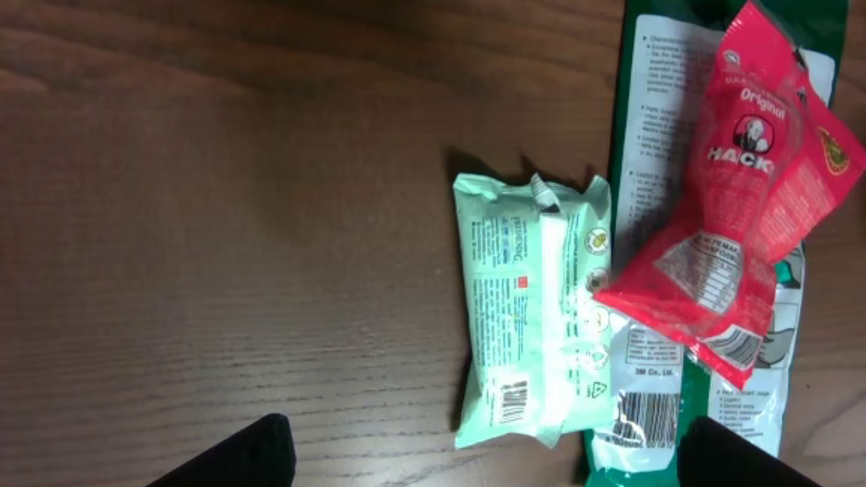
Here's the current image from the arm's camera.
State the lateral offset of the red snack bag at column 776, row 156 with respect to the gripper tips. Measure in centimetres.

Right by 12.9 centimetres

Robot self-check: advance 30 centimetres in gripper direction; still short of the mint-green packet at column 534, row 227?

No

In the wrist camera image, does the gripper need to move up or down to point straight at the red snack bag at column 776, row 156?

Up

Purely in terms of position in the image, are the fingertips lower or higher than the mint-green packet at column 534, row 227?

Lower

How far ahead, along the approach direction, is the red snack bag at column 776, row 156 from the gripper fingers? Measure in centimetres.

14.1 centimetres

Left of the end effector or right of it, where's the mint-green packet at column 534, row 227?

Right

